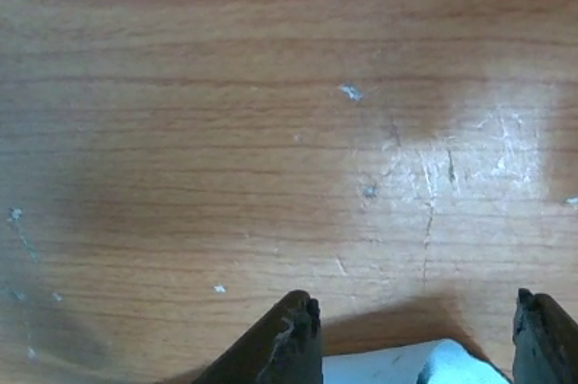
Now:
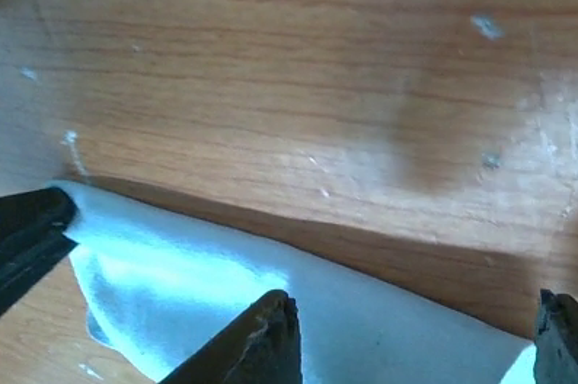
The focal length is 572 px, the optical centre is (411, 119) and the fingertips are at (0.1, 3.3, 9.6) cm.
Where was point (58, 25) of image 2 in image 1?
[8, 116]
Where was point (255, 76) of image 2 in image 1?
[182, 143]
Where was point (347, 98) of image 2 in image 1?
[257, 154]
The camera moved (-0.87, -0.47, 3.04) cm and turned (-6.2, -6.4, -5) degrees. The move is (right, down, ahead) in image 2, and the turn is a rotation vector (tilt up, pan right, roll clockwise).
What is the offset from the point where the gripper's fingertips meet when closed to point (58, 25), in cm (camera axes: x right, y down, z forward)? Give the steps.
Same point in image 1: (8, 116)
Lens distortion: small
Corrected for the turn = (8, 116) rotated by (6.2, 6.4, 5) degrees = (98, 26)
Disparity in x = 98 − 58 = 40 px
Pixels from centre = 98 − 411 = -313 px
Depth = (focal length × move right − pixels from centre × move ahead) / disparity = (572 × (-0.87) − (-313) × 3.04) / 40 = (-497.64 − (-951.52)) / 40 = 453.88 / 40 = 11.3 cm
Right of the camera = (x − centre x) × depth / focal length = (58 − 411) × 11.3 / 572 = -7.0 cm
Down from the camera = (y − centre y) × depth / focal length = (25 − 119) × 11.3 / 572 = -1.9 cm
Offset = (right, down, depth) − fingertips = (-7.0, -1.9, 11.3) − (0.1, 3.3, 9.6) = (-7.1, -5.2, 1.7) cm
Between the fingers? no
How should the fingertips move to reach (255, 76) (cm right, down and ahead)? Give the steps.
Same point in image 1: (182, 143)
Lens distortion: small
Corrected for the turn = (182, 143) rotated by (6.2, 6.4, 5) degrees = (254, 65)
Disparity in y = 65 − 76 = -11 px
Pixels from centre = 65 − 119 = -54 px
Depth = (focal length × move down − pixels from centre × move ahead) / disparity = (572 × (-0.47) − (-54) × 3.04) / (-11) = (-268.84 − (-164.16)) / (-11) = -104.68 / (-11) = 9.5 cm
Right of the camera = (x − centre x) × depth / focal length = (255 − 411) × 9.5 / 572 = -2.6 cm
Down from the camera = (y − centre y) × depth / focal length = (76 − 119) × 9.5 / 572 = -0.7 cm
Offset = (right, down, depth) − fingertips = (-2.6, -0.7, 9.5) − (0.1, 3.3, 9.6) = (-2.7, -4.0, -0.1) cm
Between the fingers? no
